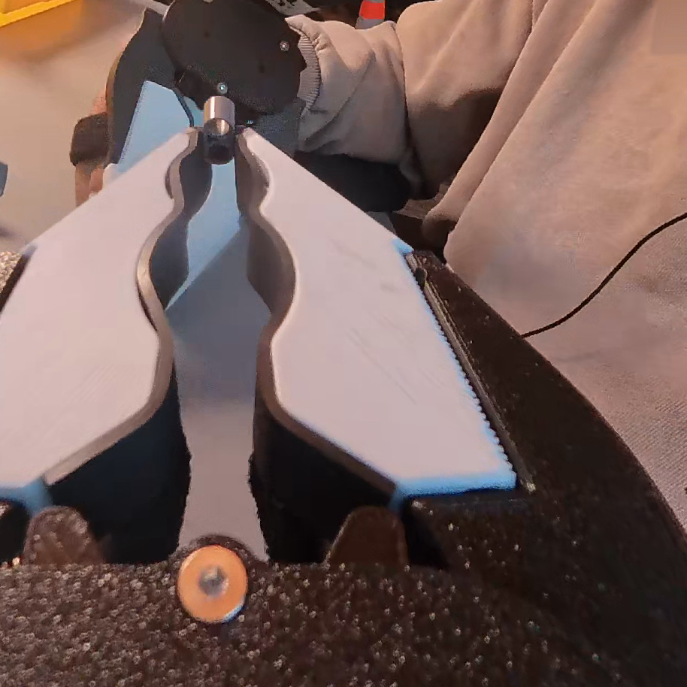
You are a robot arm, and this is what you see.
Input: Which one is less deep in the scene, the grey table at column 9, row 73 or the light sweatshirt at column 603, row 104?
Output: light sweatshirt
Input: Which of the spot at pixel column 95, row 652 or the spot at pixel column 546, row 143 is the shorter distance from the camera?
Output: spot at pixel column 95, row 652
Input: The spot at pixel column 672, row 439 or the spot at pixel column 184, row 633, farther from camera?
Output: spot at pixel column 672, row 439
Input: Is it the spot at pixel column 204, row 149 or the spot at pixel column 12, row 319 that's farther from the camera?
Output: spot at pixel column 204, row 149
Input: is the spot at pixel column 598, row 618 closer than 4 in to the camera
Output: Yes
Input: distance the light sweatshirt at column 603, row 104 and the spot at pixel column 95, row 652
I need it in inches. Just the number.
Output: 12.6
